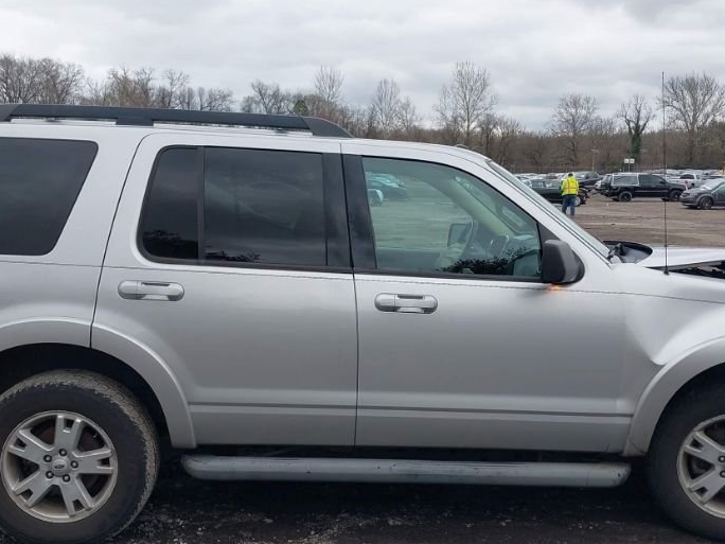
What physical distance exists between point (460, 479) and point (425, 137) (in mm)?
58971

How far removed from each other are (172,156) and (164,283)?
64cm

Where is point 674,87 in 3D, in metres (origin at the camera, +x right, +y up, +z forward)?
(2.33, 1.37, 6.49)

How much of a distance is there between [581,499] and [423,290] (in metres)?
1.70

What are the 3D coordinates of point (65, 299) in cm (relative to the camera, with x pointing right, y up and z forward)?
(-135, -13, 389)

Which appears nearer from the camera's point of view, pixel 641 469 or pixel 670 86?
pixel 641 469

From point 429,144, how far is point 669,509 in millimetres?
2147

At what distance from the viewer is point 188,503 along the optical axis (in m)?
4.60

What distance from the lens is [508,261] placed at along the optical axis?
4.09 metres

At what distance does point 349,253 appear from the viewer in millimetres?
4033

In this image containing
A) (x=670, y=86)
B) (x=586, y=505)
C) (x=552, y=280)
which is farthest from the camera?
(x=670, y=86)

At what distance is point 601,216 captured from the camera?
3610 centimetres

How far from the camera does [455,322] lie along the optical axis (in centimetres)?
393

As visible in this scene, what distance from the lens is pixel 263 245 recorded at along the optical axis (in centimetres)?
404

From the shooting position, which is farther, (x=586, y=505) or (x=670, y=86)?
(x=670, y=86)

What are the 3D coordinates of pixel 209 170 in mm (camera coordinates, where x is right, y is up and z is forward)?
(-731, 485, 4127)

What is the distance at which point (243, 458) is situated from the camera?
4.07m

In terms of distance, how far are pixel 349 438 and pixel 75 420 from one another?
1.26m

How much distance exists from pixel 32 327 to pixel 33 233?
45 cm

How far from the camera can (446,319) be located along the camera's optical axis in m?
3.93

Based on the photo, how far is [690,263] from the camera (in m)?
4.54

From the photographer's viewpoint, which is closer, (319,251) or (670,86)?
(319,251)

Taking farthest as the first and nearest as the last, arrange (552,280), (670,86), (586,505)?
1. (670,86)
2. (586,505)
3. (552,280)
